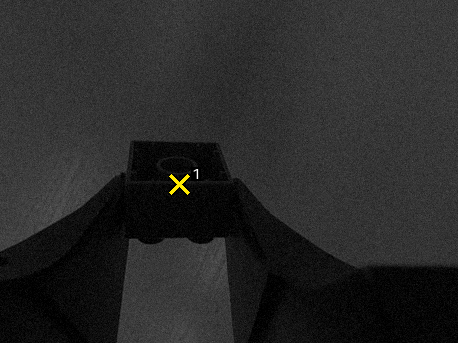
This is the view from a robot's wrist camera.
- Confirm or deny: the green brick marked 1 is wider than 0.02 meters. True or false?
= True
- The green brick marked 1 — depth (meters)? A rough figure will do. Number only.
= 0.12
